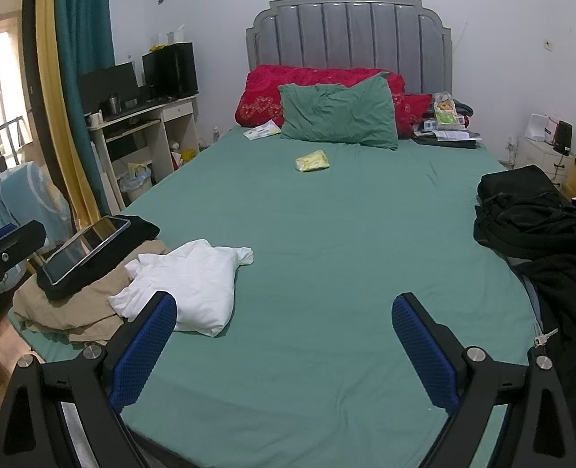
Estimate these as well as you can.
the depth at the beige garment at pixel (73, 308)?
I'd say 0.385 meters.
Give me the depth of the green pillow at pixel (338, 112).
1.178 meters or so.
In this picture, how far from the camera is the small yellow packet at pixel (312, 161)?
It's about 0.966 meters away.
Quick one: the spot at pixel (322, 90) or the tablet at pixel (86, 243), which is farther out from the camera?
It's the spot at pixel (322, 90).
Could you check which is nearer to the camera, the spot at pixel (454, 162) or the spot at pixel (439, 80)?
The spot at pixel (454, 162), by the look of it.
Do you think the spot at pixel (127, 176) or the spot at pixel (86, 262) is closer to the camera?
That's the spot at pixel (86, 262).
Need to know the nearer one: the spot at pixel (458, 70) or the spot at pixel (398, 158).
The spot at pixel (398, 158) is nearer the lens.
